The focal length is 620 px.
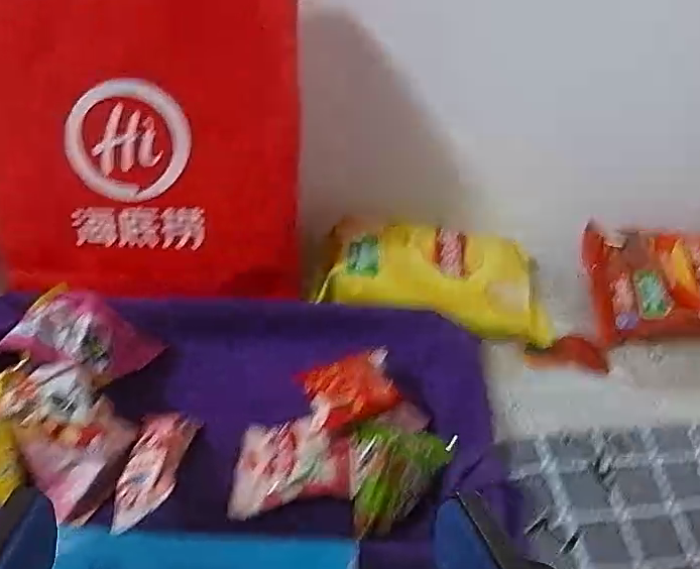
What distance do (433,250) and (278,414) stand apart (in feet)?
0.623

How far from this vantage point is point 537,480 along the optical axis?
14.01 inches

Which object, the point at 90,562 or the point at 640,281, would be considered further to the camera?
the point at 640,281

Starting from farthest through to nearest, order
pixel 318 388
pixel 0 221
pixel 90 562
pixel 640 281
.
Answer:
1. pixel 640 281
2. pixel 0 221
3. pixel 318 388
4. pixel 90 562

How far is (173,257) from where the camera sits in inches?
16.75

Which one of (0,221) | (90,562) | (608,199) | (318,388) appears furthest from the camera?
(608,199)

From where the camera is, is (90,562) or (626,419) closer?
(90,562)

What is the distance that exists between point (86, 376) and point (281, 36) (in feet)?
0.739

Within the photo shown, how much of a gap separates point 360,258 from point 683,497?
0.959 ft

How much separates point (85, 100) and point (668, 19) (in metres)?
0.494

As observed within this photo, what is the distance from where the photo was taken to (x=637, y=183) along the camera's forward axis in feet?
1.835

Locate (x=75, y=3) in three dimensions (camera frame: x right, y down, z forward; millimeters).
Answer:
(-159, -175, 324)

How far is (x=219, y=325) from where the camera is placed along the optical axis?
437 millimetres

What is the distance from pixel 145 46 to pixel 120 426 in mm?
228

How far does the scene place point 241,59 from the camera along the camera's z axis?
13.82 inches

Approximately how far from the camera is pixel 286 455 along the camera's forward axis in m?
0.327

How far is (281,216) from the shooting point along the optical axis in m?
0.411

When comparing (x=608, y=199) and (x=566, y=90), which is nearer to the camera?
(x=566, y=90)

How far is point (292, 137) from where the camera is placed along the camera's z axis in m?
0.382

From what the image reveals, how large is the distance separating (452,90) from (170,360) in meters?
0.316

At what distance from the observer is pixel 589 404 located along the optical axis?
1.405 feet

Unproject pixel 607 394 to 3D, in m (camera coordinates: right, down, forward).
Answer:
(0.198, 0.079, 0.438)

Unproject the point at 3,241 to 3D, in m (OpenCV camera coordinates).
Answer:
(-0.257, -0.036, 0.413)
